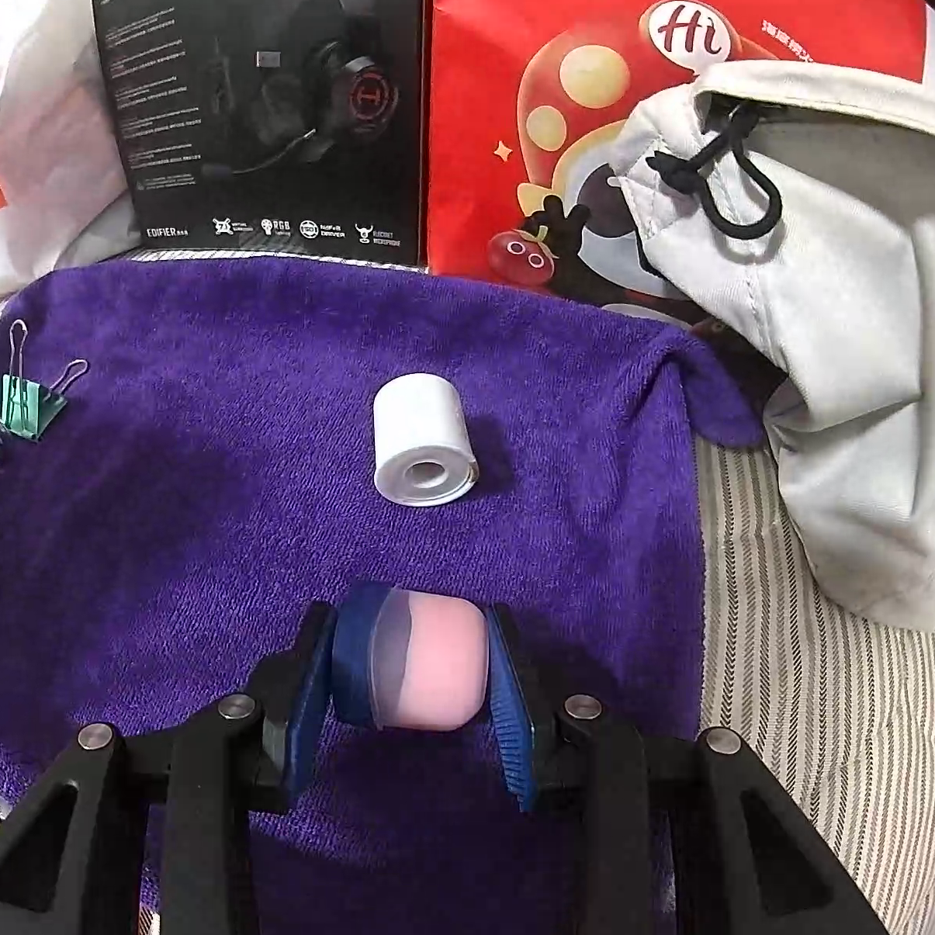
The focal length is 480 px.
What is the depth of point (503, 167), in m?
0.166
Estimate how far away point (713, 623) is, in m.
0.127
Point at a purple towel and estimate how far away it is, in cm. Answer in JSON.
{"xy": [246, 526], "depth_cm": 14.3}
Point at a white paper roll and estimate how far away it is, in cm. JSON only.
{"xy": [422, 452], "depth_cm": 12.7}
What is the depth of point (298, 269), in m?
0.175
